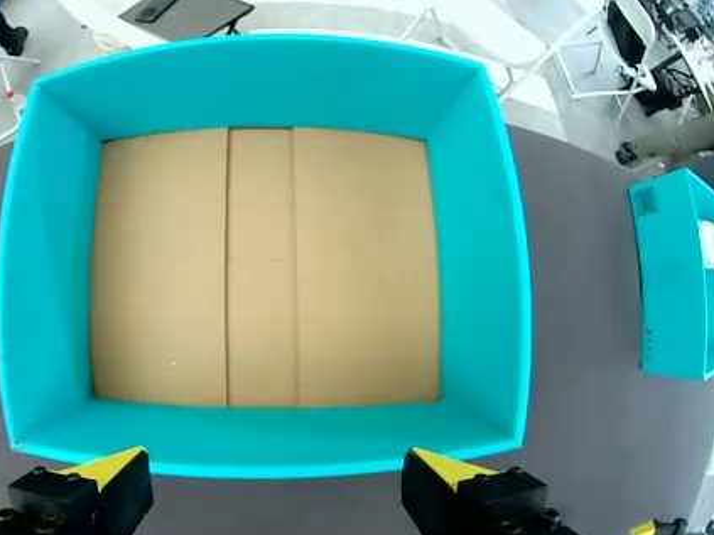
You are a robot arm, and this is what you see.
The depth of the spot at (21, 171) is 0.170 m.
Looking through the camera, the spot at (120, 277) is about 0.291 m away.
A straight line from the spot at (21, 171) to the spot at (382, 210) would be 0.327 m long.
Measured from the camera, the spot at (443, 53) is 0.250 m away.
